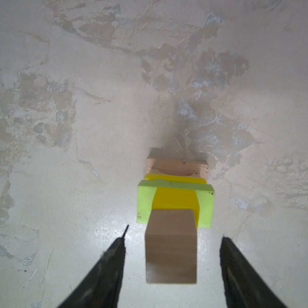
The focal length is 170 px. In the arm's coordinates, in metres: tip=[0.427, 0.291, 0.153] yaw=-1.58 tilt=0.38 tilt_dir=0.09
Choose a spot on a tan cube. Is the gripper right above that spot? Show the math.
Tan cube: at (171, 255)
Spot straight below the gripper: (171, 251)
Error right in the image ≈ 0.000 m
Error up in the image ≈ 0.003 m
Image right, in the arm's axes = (cos(yaw), sin(yaw)) = (cos(-1.58), sin(-1.58)) = (-0.009, -1.000)
Image up, in the arm's axes = (-sin(yaw), cos(yaw)) = (1.000, -0.009)
Move = error right × image right + error up × image up = 0.000 × (-0.009, -1.000) + 0.003 × (1.000, -0.009) = (0.003, 0.000) m
Target = tip + move = (0.427, 0.291) + (0.003, 0.000) = (0.430, 0.291) m
Distance to move = √(0.003² + 0.000²) = 0.003 m
Lined up (within 0.02 m)? 0.003 < 0.02, so yes
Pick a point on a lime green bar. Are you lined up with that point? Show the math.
Lime green bar: at (145, 203)
Spot straight below the gripper: (171, 251)
Error right in the image ≈ -0.022 m
Error up in the image ≈ 0.008 m
Image right, in the arm's axes = (cos(yaw), sin(yaw)) = (cos(-1.58), sin(-1.58)) = (-0.009, -1.000)
Image up, in the arm's axes = (-sin(yaw), cos(yaw)) = (1.000, -0.009)
Move = error right × image right + error up × image up = -0.022 × (-0.009, -1.000) + 0.008 × (1.000, -0.009) = (0.008, 0.022) m
Target = tip + move = (0.427, 0.291) + (0.008, 0.022) = (0.435, 0.313) m
Distance to move = √(0.008² + 0.022²) = 0.023 m
Lined up (within 0.02 m)? 0.023 ≥ 0.02, so no
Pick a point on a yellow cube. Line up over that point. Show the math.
Yellow cube: at (175, 198)
Spot straight below the gripper: (171, 251)
Error right in the image ≈ 0.001 m
Error up in the image ≈ 0.017 m
Image right, in the arm's axes = (cos(yaw), sin(yaw)) = (cos(-1.58), sin(-1.58)) = (-0.009, -1.000)
Image up, in the arm's axes = (-sin(yaw), cos(yaw)) = (1.000, -0.009)
Move = error right × image right + error up × image up = 0.001 × (-0.009, -1.000) + 0.017 × (1.000, -0.009) = (0.017, -0.001) m
Target = tip + move = (0.427, 0.291) + (0.017, -0.001) = (0.444, 0.290) m
Distance to move = √(0.017² + (-0.001)²) = 0.017 m
Already lined up (within 0.02 m)? 0.017 < 0.02, so yes
